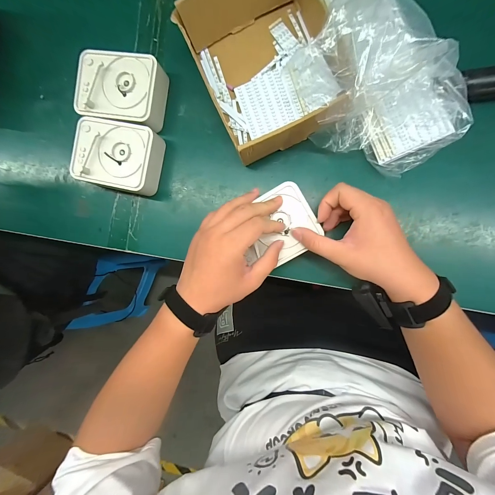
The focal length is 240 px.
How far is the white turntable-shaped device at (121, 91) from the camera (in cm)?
38.0
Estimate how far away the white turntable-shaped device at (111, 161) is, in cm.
38.5
